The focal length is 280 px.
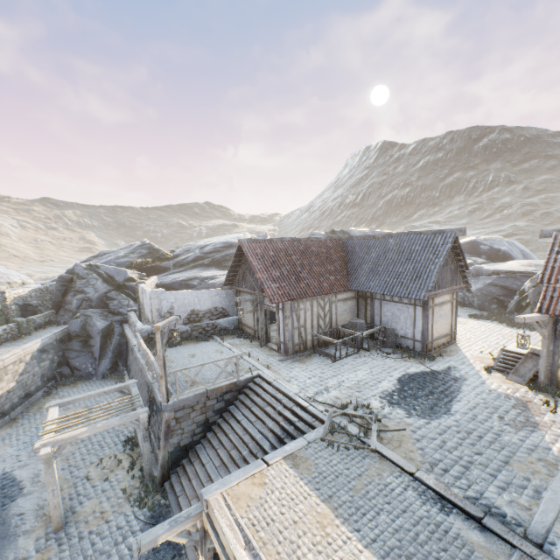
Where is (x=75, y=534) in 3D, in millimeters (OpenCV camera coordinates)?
(-6573, 8177, 9008)

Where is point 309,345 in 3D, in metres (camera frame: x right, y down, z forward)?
(1.55, 3.46, 14.85)

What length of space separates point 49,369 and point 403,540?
22377 mm

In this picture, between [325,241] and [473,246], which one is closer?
[325,241]

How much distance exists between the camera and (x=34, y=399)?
675 inches

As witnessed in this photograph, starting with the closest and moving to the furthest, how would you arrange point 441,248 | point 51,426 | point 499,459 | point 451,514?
point 451,514
point 499,459
point 51,426
point 441,248

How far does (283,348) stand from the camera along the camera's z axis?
47.0ft

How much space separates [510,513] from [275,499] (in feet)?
16.2

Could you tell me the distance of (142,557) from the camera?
8.24 meters

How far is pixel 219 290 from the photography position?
1841cm

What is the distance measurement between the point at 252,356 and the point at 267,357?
2.62 feet

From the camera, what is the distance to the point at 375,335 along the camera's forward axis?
16062mm

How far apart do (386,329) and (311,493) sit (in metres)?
9.88

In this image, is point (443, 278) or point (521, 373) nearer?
point (521, 373)

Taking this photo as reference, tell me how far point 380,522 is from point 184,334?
14.1m

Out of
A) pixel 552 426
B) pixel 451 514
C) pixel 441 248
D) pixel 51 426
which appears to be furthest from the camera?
pixel 441 248

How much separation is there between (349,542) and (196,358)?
10.8 m

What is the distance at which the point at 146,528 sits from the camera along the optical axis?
9.09m

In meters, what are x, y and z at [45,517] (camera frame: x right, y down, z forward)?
(-8.06, 8.15, 9.61)

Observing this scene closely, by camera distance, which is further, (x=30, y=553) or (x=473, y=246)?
(x=473, y=246)

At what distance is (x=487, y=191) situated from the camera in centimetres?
7788

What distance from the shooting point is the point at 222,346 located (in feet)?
53.0

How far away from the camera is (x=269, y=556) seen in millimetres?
5191
